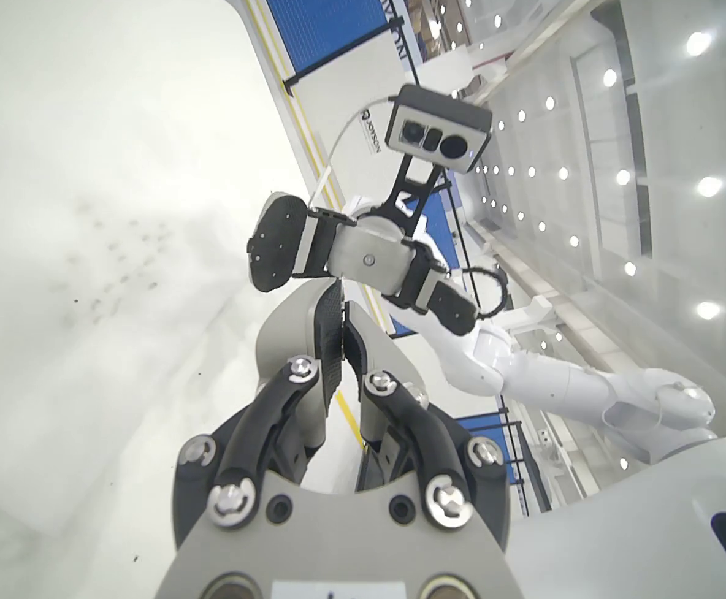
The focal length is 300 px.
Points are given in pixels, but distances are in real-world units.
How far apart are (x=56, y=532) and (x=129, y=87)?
13.48 inches

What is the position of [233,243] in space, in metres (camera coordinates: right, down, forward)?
(-0.154, -0.067, 0.341)

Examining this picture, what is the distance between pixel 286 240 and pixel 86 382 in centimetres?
15.4

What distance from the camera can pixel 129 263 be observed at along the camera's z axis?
0.210 m

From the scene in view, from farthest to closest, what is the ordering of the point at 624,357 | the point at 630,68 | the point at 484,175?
the point at 484,175
the point at 624,357
the point at 630,68

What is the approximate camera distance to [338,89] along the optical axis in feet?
8.530

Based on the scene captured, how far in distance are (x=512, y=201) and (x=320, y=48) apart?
5508 millimetres

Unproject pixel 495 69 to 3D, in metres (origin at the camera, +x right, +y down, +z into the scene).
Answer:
(2.430, -4.220, 5.368)

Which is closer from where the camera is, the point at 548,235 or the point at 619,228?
the point at 619,228

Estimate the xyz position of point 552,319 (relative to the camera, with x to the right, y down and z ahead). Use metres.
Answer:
(3.615, 0.387, 5.697)

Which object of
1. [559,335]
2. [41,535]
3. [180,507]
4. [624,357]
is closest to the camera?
[180,507]

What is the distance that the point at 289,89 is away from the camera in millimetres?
2686

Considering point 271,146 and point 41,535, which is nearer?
point 41,535

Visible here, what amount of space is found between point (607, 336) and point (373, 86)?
207.27 inches

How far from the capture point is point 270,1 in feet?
7.683

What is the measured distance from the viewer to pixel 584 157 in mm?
4764

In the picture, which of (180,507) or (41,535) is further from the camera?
(41,535)

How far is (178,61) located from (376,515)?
0.463 meters

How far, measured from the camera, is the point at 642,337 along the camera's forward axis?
14.466ft

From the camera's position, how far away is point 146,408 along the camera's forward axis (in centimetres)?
19.7

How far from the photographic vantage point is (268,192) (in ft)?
1.507

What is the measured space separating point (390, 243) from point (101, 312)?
0.207 m

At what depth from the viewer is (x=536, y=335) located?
5.858 metres
